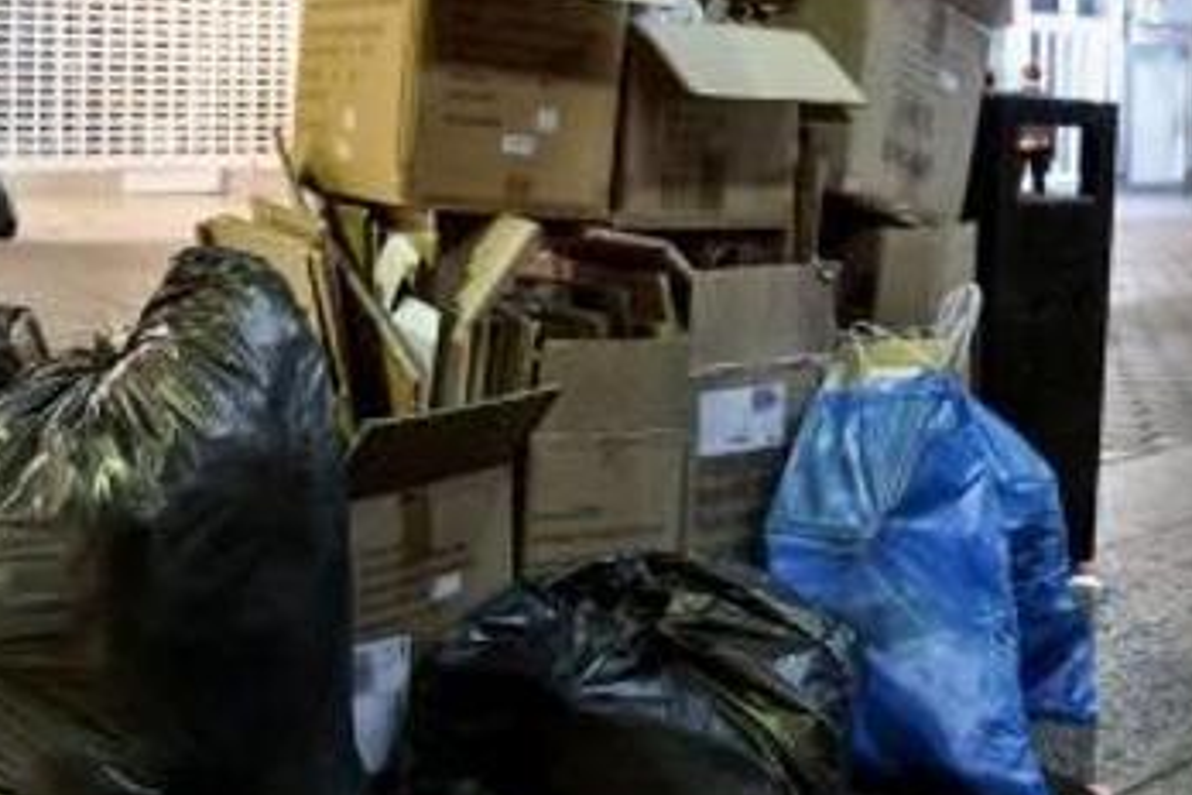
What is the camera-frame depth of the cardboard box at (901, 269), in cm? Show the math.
Opposite edges: (843, 275), (975, 275)
True size across the line of sight ≈ 29.3 cm
Apparent size = 975 - 843 = 132 px
Focal length ≈ 1520 px
Distance = focal length * true size / apparent size = 1520 * 29.3 / 132 = 337.4 cm
